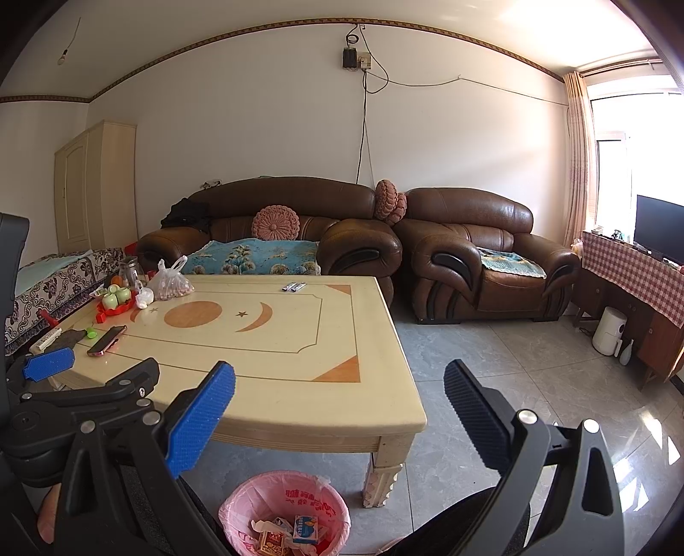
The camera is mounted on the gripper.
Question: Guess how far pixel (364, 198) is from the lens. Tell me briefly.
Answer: Depth: 1.99m.

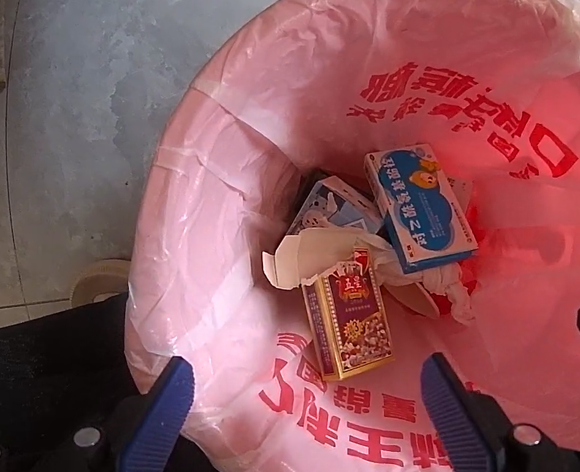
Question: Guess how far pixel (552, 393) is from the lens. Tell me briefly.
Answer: Depth: 0.17m.

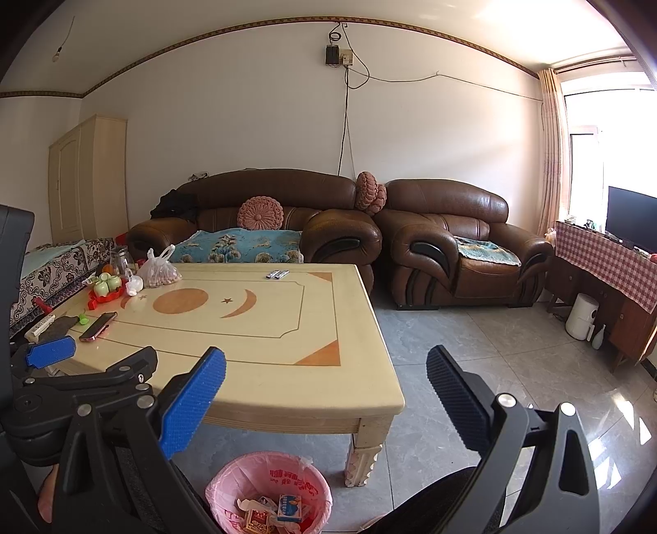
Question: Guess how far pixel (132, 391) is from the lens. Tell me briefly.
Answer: Depth: 0.08m.

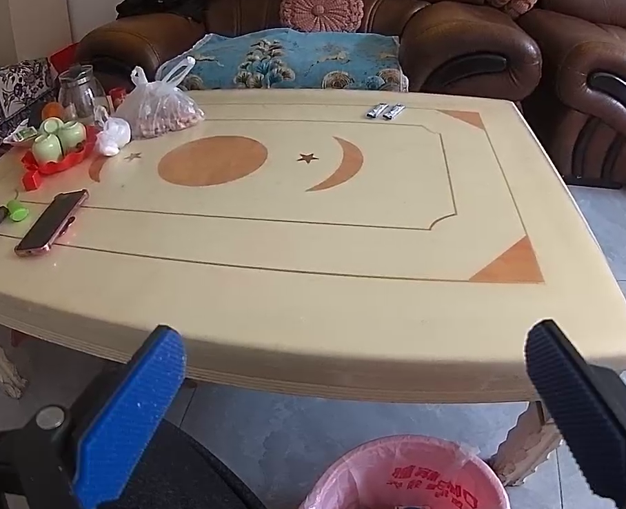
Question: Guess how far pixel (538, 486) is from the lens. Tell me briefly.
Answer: Depth: 0.66m.

